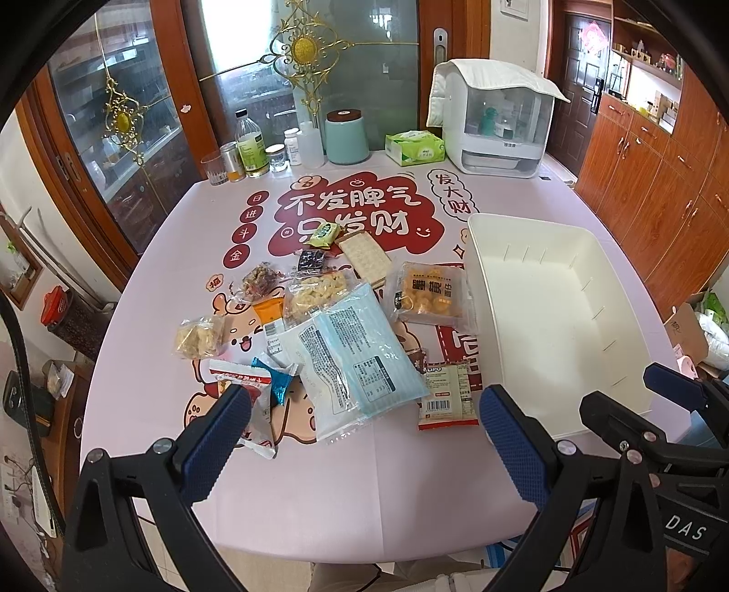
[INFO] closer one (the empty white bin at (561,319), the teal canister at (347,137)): the empty white bin
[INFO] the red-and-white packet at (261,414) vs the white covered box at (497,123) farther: the white covered box
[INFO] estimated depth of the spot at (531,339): 32.5 centimetres
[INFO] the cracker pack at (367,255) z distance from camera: 41.4 centimetres
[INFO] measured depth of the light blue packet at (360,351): 28.6 centimetres
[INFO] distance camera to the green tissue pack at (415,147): 56.7 centimetres
